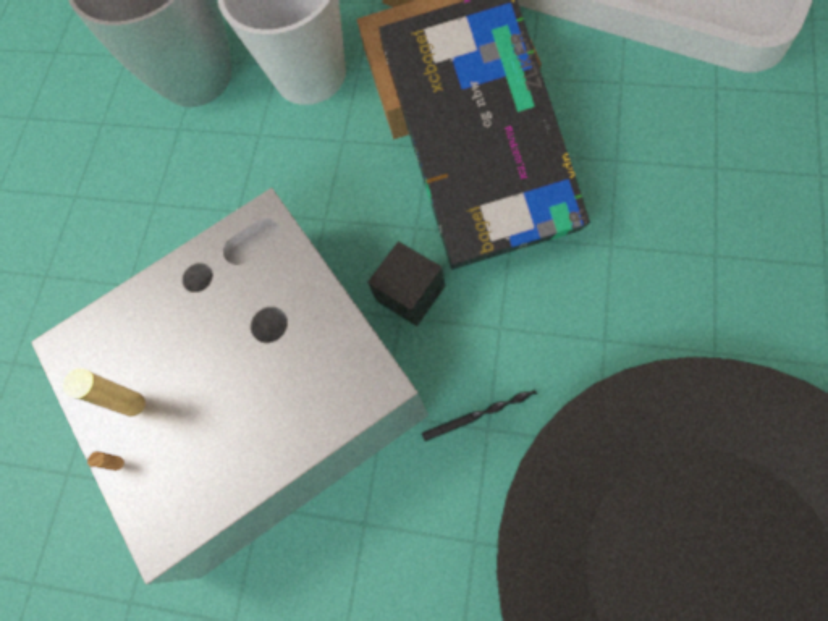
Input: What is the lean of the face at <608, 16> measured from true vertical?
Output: About 0 deg.
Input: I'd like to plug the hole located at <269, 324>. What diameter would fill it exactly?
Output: About 0.020 meters.
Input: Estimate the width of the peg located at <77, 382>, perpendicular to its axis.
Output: About 0.013 meters.
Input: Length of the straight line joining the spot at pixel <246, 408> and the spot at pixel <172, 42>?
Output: About 0.228 meters.
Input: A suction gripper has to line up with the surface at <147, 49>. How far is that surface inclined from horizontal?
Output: About 87 deg.
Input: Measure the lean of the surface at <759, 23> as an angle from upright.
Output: About 90 deg.
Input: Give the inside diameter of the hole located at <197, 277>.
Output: About 0.017 meters.
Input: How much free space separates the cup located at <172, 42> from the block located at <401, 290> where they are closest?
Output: About 0.178 meters.
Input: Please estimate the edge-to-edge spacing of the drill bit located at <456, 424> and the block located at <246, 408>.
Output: About 0.006 meters.
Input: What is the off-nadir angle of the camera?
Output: About 21 deg.
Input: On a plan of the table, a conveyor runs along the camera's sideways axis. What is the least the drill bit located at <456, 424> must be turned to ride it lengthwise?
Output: About 21 deg.
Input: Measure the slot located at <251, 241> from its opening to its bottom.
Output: About 0.009 meters.
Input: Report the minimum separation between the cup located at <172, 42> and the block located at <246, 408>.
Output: About 0.117 meters.
